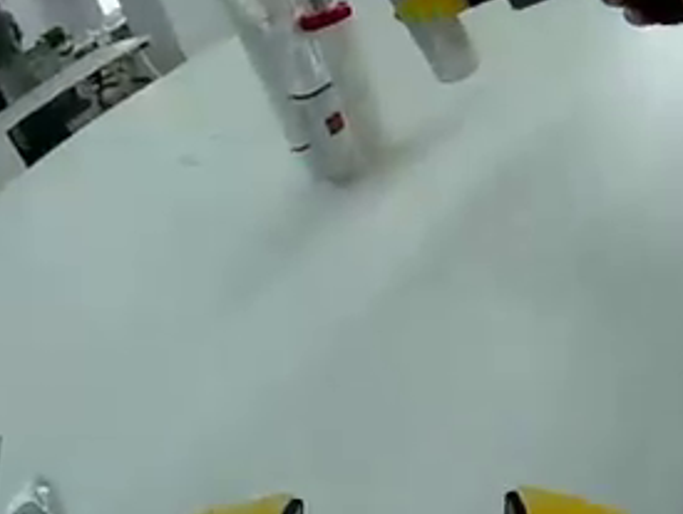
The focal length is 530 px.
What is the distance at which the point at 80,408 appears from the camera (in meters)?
0.320

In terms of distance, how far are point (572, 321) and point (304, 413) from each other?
0.467ft

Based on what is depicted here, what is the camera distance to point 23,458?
11.79 inches

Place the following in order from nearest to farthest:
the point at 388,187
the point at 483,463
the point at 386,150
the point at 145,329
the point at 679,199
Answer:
the point at 483,463 < the point at 679,199 < the point at 145,329 < the point at 388,187 < the point at 386,150

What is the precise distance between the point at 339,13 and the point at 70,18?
19.659 ft

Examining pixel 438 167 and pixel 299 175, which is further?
pixel 299 175

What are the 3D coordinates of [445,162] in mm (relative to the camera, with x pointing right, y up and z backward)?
(80, 73, -394)

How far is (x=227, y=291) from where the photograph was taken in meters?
0.361

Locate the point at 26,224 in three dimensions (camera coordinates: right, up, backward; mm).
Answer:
(-465, 46, -668)

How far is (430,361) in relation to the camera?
0.256 meters

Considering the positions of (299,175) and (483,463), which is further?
(299,175)

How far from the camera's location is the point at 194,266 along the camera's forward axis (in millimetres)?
403

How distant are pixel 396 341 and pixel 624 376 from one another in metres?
0.119

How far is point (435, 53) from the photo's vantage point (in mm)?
320

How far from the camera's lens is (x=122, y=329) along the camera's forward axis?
0.374 metres

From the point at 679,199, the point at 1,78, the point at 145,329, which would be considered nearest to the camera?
the point at 679,199

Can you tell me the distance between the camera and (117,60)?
2.141 meters

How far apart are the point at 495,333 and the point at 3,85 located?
138.00 inches

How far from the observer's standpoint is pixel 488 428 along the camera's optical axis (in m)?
0.215

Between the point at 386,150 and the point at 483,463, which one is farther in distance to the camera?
the point at 386,150

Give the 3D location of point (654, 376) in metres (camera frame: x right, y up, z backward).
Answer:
(0.139, -0.054, -0.200)

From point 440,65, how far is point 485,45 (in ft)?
1.001

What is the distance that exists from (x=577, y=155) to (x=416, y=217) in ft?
0.421
